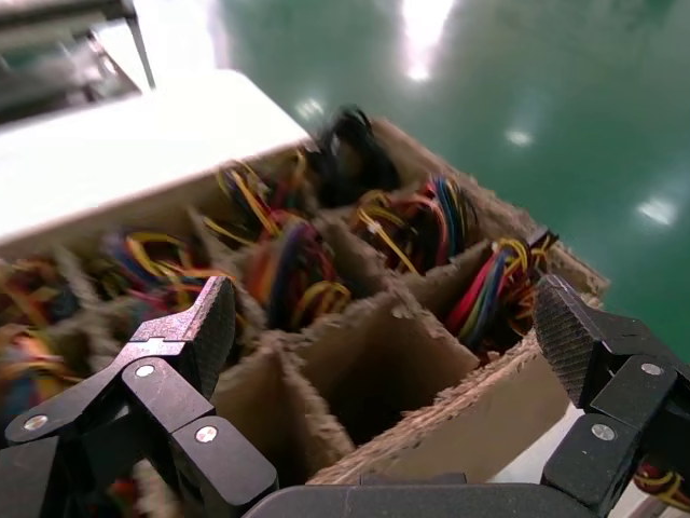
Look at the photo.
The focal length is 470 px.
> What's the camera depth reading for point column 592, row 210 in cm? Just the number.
173
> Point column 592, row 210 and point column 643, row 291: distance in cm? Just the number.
39
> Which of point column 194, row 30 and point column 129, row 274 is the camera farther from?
point column 194, row 30
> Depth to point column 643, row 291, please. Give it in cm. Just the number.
147
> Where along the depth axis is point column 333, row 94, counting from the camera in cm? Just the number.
226
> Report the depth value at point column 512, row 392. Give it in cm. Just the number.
28
